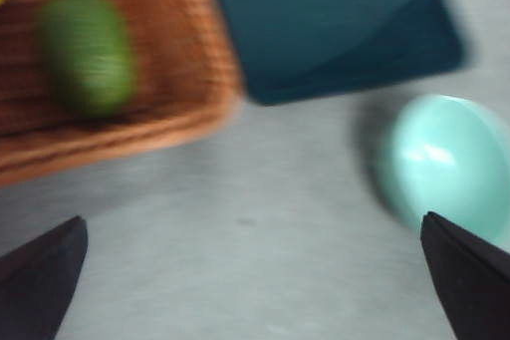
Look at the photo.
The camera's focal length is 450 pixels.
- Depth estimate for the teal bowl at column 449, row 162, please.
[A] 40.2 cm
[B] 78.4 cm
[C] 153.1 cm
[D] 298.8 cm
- A
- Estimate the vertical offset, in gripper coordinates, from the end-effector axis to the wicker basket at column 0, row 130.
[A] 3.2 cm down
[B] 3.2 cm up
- A
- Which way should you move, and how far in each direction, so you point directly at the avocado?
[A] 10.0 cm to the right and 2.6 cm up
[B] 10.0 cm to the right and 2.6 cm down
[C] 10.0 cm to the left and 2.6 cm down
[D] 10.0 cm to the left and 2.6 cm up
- D
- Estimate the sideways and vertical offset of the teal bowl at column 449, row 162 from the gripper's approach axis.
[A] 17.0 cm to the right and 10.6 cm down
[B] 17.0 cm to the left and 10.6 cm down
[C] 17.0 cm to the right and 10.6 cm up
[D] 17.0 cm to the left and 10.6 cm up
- A
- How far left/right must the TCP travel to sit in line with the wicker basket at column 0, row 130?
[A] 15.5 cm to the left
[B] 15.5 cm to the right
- A
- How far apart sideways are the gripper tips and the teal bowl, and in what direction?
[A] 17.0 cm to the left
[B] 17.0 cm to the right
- B
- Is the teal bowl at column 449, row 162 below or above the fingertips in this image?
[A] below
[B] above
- B
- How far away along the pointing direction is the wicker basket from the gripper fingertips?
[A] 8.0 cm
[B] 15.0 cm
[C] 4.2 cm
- B
